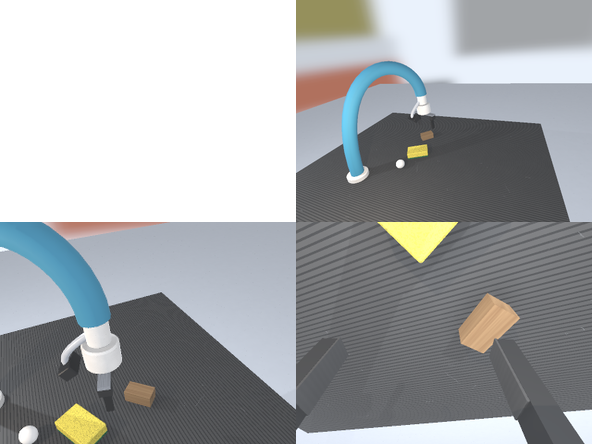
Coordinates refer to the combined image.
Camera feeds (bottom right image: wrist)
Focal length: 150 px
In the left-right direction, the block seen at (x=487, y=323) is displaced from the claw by 8 centimetres right.
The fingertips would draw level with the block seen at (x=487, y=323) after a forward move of 9 centimetres.
